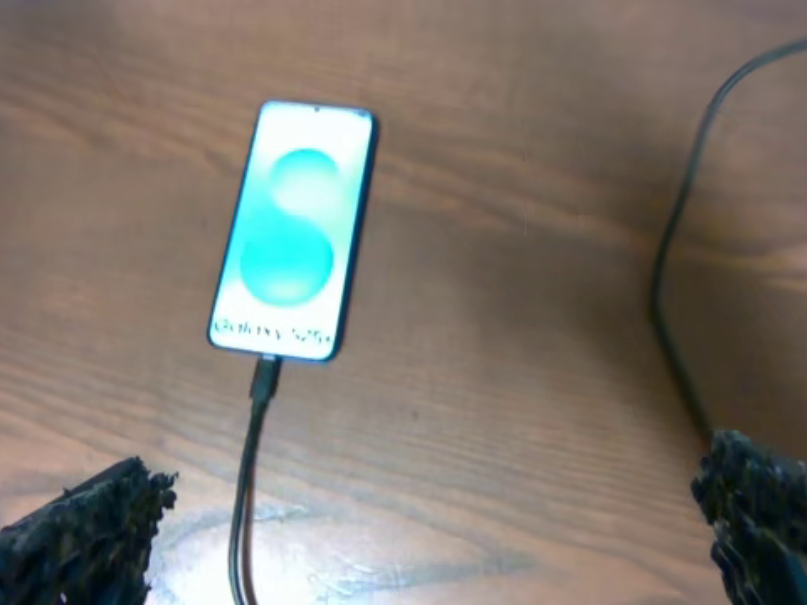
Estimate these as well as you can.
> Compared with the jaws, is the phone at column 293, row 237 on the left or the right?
Left.
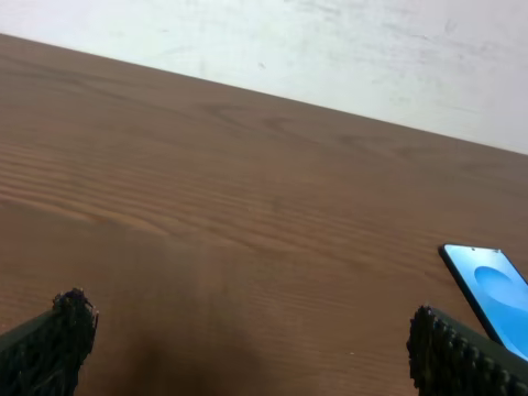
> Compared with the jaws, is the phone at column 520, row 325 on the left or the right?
Right.
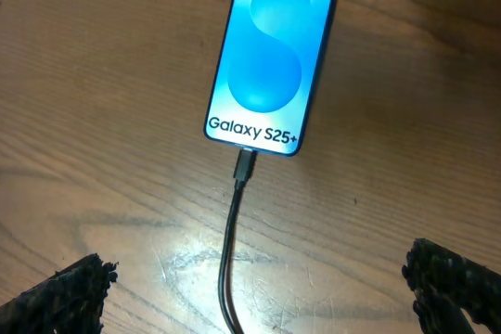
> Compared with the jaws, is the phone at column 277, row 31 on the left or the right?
Right.
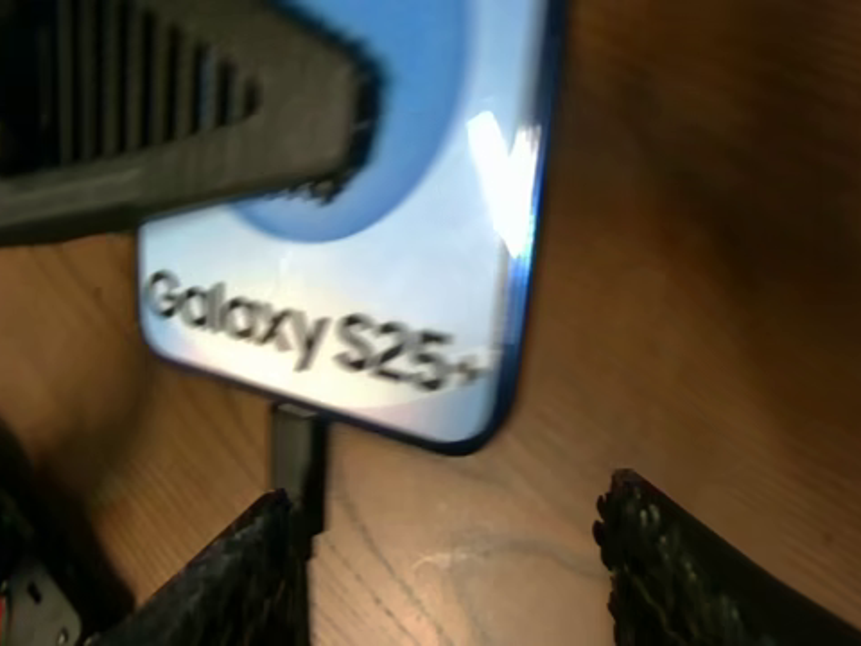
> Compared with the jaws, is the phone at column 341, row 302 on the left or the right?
Left.
